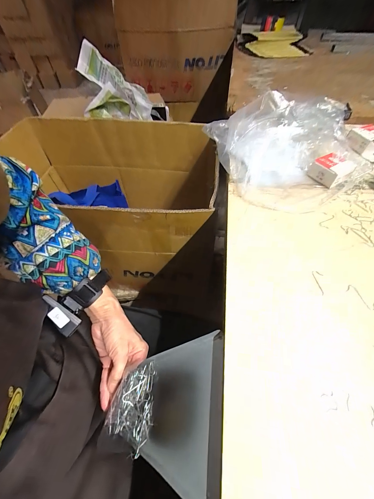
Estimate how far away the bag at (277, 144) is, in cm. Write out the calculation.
Edges: (225, 171), (345, 106)
Physical size ~ 26.5 cm
Apparent size = sqrt((345 - 225)**2 + (171 - 106)**2) = 136 px
Focal length ~ 210 px
Distance from the camera = focal length * physical size / apparent size = 210 * 26.5 / 136 = 40.9 cm
